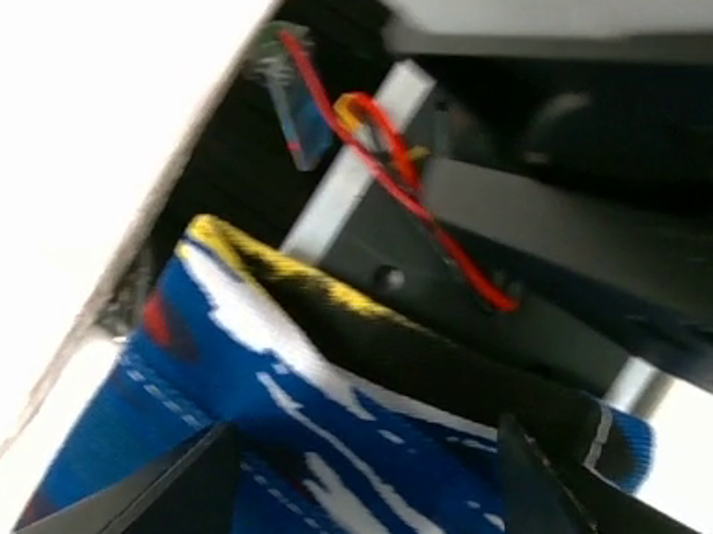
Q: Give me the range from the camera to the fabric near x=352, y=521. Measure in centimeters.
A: about 15.6 cm
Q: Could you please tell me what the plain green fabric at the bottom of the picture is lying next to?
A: The fabric is actually mainly blue with white patches and a yellow edge, rather than plain green, and it lies next to a black object.
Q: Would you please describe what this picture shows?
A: A close, slightly blurry view shows a patterned cloth with a yellow edge in front of black surfaces, with a red cord-like item and a bright white area nearby, and dark gripper fingers at the bottom.
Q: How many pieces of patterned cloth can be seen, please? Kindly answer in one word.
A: One
